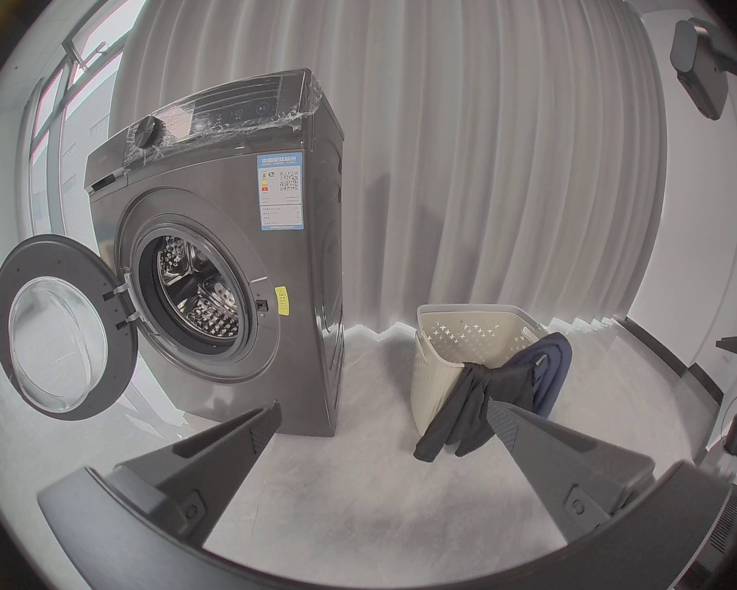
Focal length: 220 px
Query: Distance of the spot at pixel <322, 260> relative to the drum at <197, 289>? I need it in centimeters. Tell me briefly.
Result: Taking depth into account, the drum at <197, 289> and the spot at pixel <322, 260> are 58.4cm apart.
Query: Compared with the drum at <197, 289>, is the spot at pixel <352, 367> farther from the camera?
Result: yes
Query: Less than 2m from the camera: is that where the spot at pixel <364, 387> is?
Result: yes
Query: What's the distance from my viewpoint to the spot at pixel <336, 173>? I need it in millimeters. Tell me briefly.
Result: The spot at pixel <336, 173> has a depth from the camera of 517mm.
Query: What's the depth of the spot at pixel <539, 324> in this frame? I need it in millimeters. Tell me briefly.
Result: Looking through the camera, the spot at pixel <539, 324> is about 546mm away.
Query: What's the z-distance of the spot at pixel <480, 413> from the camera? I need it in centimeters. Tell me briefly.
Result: The spot at pixel <480, 413> has a depth from the camera of 42.8cm.
